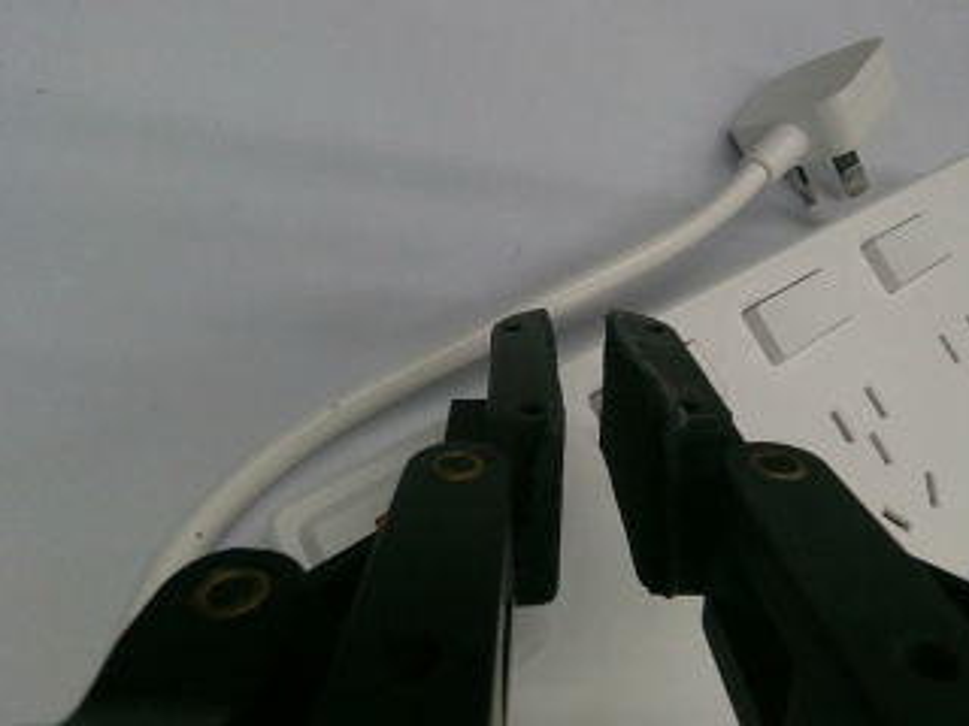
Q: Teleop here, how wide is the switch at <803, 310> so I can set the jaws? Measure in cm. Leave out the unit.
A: 1.4
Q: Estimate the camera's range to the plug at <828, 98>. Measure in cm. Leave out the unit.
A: 16.3
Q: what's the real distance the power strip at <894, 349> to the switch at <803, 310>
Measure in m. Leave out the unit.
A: 0.027
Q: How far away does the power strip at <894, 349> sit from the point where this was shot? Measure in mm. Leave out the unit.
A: 157
